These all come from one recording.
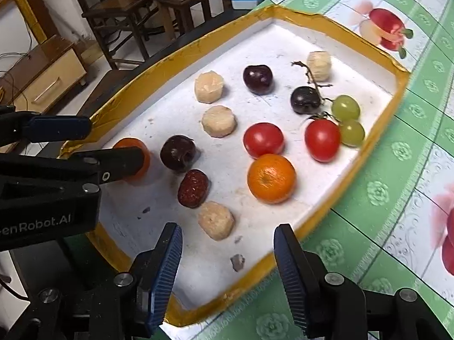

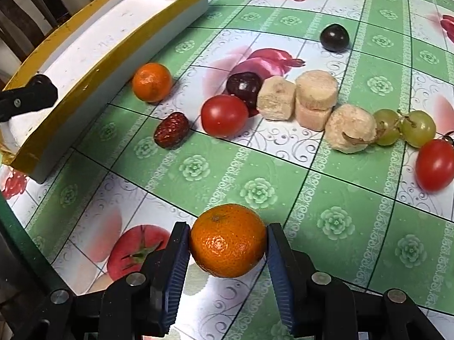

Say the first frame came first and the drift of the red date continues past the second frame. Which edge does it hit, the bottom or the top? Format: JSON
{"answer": "the top"}
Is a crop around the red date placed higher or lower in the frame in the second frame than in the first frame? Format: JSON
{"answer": "higher"}
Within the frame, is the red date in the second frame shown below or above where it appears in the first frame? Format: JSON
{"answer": "above"}
